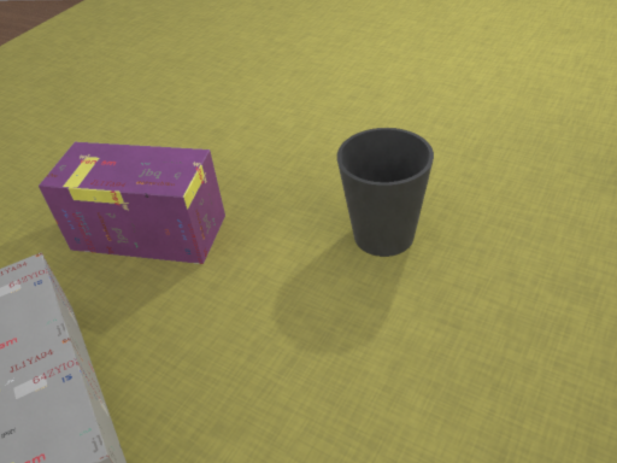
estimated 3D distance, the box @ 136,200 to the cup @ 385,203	18.6 centimetres
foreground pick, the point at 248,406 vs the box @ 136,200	The point at 248,406
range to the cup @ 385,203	42.5 centimetres
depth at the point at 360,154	46.6 centimetres
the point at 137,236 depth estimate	47.6 centimetres
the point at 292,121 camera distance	62.8 centimetres
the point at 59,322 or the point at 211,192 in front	The point at 59,322
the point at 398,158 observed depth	47.0 centimetres
